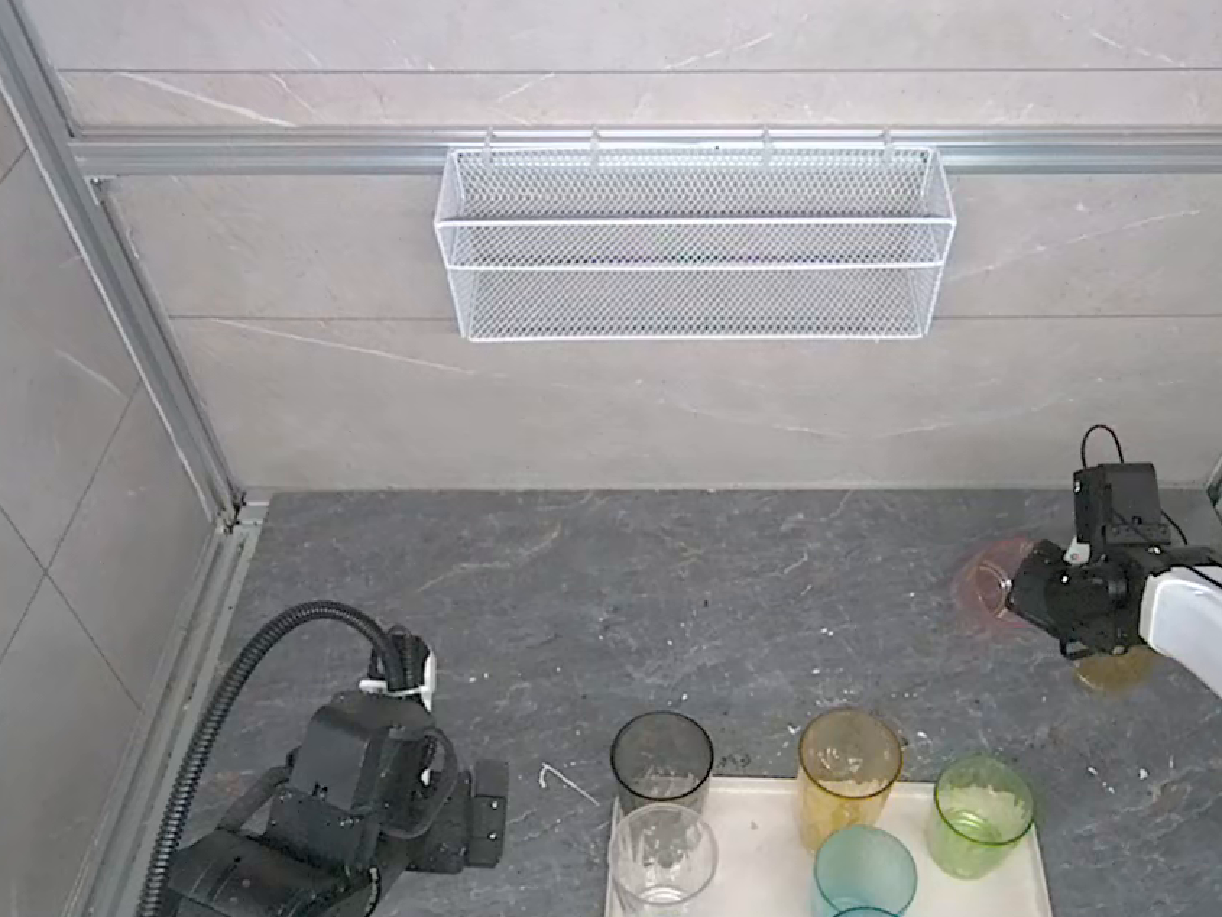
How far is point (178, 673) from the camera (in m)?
1.134
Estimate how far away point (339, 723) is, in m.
0.531
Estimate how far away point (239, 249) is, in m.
1.030
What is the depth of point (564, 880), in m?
0.930
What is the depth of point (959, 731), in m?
1.036
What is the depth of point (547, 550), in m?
1.184
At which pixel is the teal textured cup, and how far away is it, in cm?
(858, 867), 89.2 cm
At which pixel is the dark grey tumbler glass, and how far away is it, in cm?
(650, 748), 85.9 cm
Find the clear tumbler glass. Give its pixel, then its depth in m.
(663, 854), 0.874 m
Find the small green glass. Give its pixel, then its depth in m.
(982, 804), 0.960 m
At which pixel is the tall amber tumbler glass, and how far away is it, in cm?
(843, 786), 83.0 cm
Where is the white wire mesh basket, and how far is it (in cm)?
(838, 253), 90.6 cm
